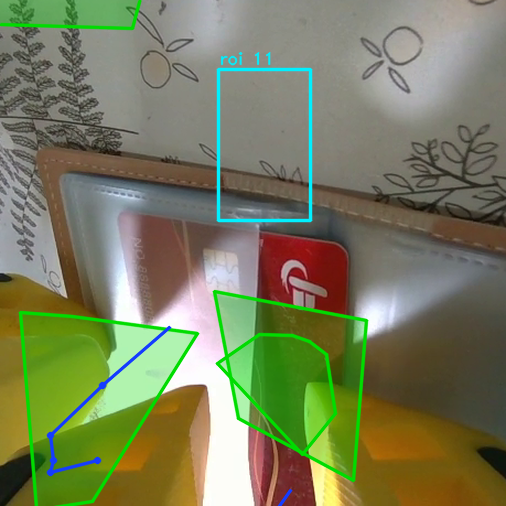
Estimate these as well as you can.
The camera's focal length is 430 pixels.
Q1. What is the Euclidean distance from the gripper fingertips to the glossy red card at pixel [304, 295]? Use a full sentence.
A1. The glossy red card at pixel [304, 295] is located 2.6 cm from the end effector's fingertips.

